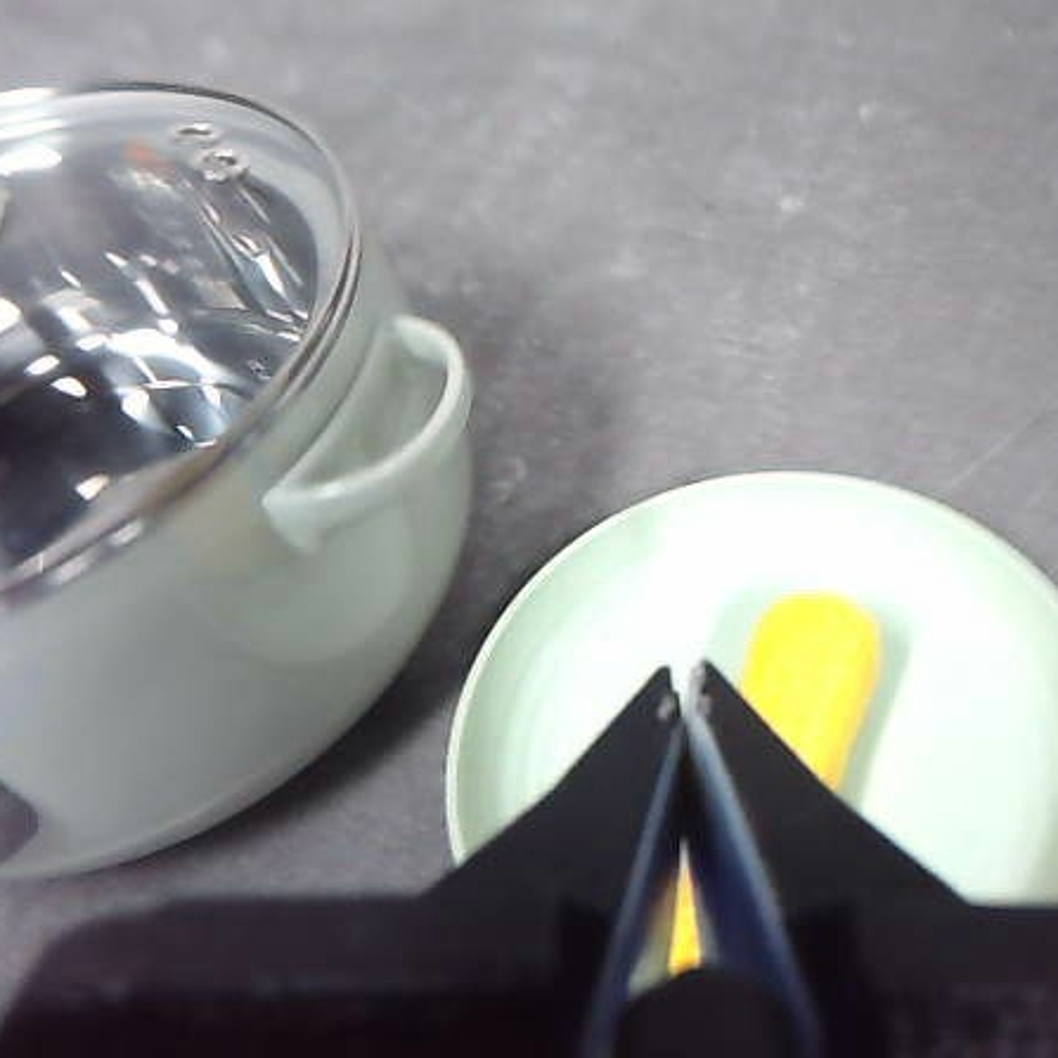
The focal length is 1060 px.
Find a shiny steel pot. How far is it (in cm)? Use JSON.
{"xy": [197, 476], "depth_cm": 25.9}
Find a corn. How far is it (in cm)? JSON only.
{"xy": [817, 644], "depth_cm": 32.0}
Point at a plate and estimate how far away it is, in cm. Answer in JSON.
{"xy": [990, 756], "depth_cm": 32.9}
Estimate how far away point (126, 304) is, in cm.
41.6
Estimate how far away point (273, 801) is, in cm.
35.2
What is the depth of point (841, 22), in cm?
62.7
